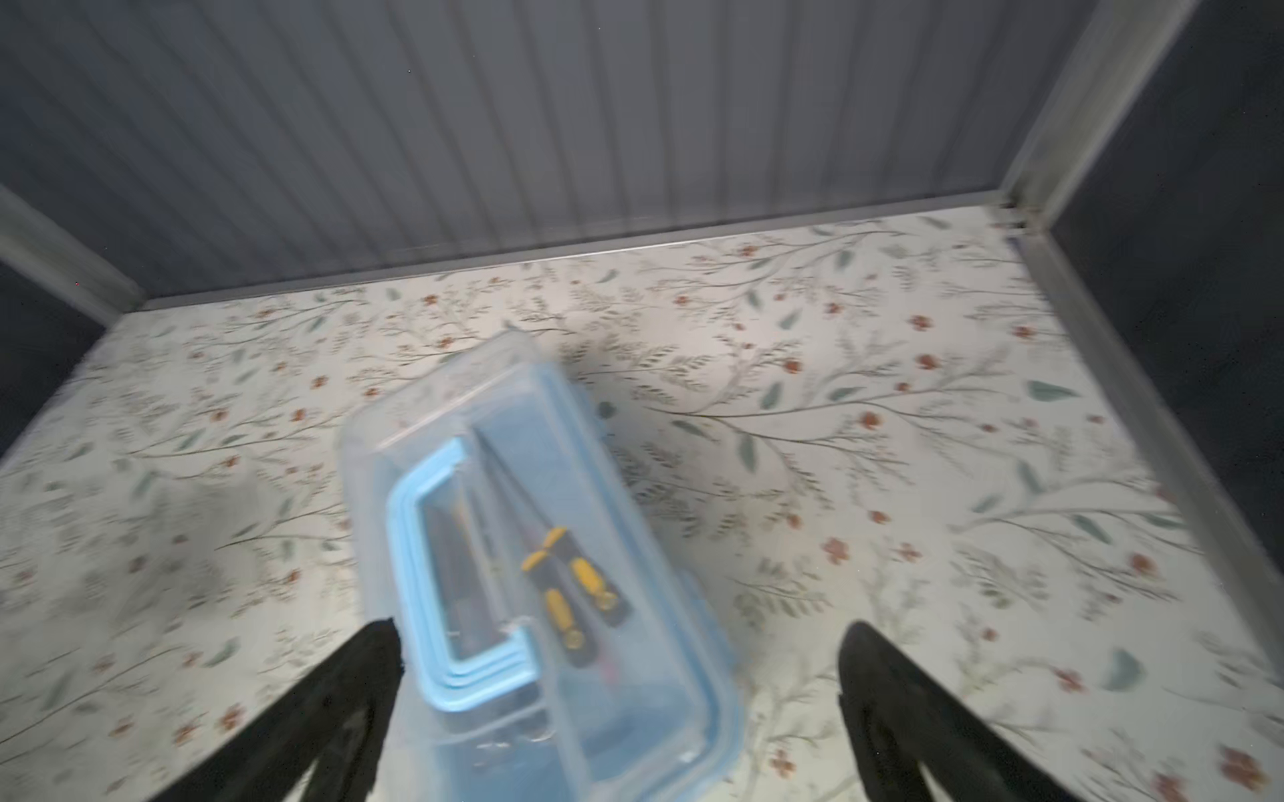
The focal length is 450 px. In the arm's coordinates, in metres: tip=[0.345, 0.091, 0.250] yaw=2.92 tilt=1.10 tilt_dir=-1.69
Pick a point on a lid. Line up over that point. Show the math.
Lid: at (515, 636)
Spot straight below the gripper: (674, 691)
Error right in the picture ≈ -0.069 m
Error up in the picture ≈ 0.021 m
Picture right, in the arm's axes = (cos(yaw), sin(yaw)) = (cos(2.92), sin(2.92)) = (-0.976, 0.220)
Picture up, in the arm's axes = (-sin(yaw), cos(yaw)) = (-0.220, -0.976)
Move = error right × picture right + error up × picture up = -0.069 × (-0.976, 0.220) + 0.021 × (-0.220, -0.976) = (0.063, -0.036) m
Goal = tip + move = (0.345, 0.091) + (0.063, -0.036) = (0.408, 0.055) m
Length of the move = √(0.063² + (-0.036)²) = 0.073 m
Lined up already (within 0.02 m)? 0.073 ≥ 0.02, so no
